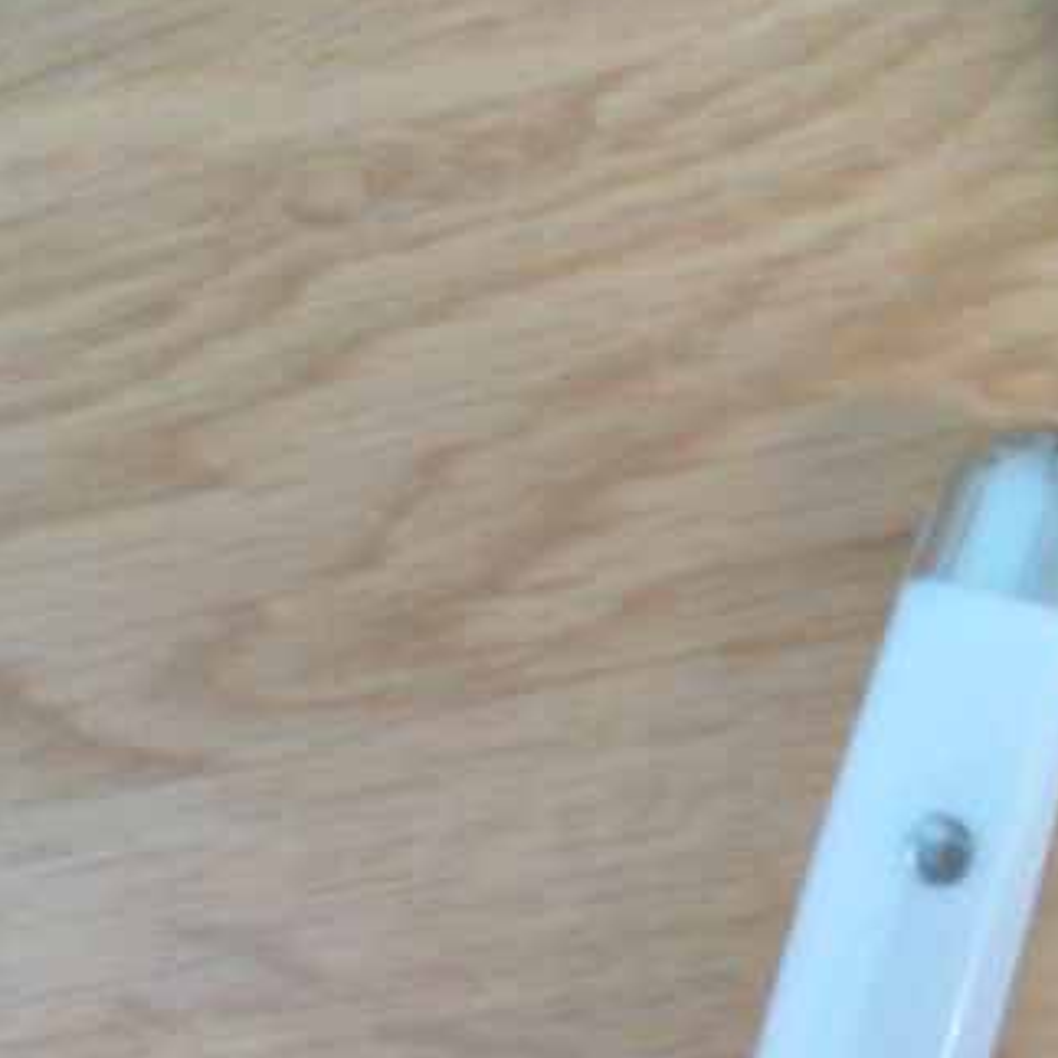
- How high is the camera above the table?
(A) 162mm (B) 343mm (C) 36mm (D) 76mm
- A
